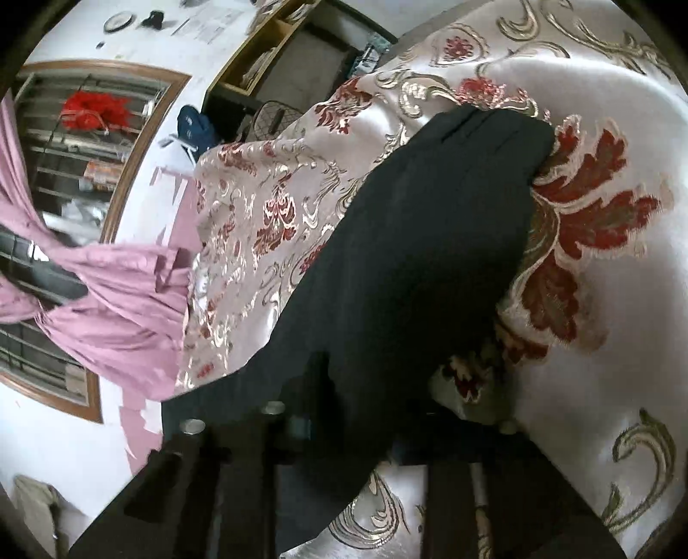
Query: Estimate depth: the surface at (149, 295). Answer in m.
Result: 0.83 m.
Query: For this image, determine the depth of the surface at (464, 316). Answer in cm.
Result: 9 cm.
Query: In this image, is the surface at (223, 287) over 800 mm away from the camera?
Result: No.
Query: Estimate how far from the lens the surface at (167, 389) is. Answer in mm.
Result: 903 mm.
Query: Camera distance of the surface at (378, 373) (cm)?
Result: 9 cm.
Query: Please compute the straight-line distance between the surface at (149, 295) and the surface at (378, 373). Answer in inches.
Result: 42 in.
